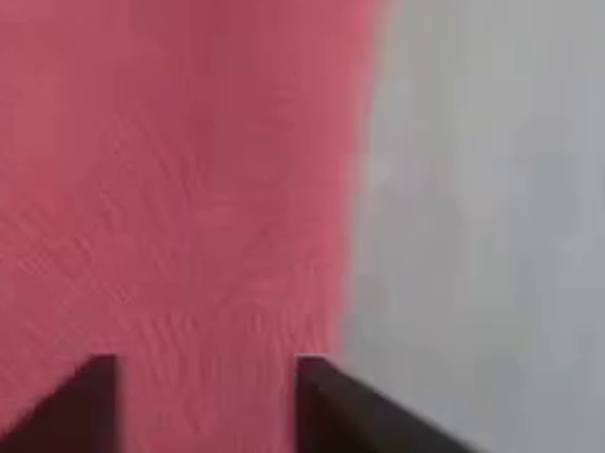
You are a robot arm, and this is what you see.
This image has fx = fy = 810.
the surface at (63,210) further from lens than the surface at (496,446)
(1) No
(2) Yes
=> 1
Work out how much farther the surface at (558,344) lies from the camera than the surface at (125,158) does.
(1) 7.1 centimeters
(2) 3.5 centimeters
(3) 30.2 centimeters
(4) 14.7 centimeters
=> 2
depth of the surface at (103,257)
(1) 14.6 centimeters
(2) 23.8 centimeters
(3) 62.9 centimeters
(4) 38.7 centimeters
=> 1
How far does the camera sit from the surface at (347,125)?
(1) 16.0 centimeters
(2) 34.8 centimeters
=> 1
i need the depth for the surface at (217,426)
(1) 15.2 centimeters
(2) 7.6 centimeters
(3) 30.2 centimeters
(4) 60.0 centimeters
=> 1
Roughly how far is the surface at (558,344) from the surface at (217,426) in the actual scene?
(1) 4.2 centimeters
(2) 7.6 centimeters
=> 2
